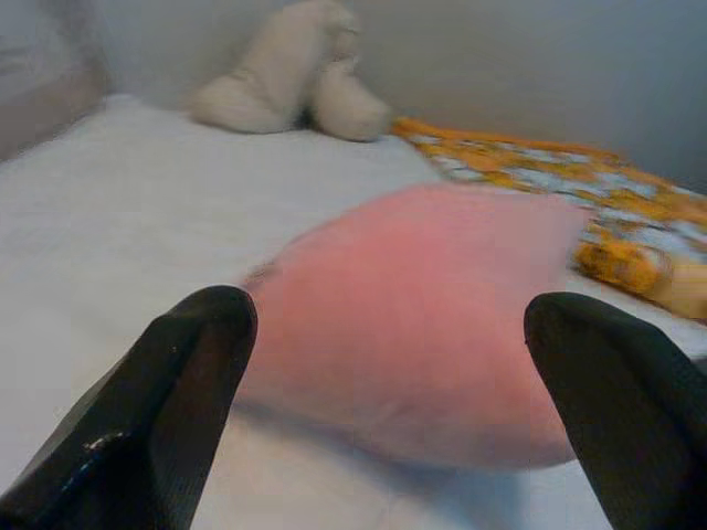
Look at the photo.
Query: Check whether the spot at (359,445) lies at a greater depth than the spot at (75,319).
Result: no
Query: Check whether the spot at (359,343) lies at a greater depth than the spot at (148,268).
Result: no
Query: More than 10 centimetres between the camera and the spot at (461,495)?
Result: yes
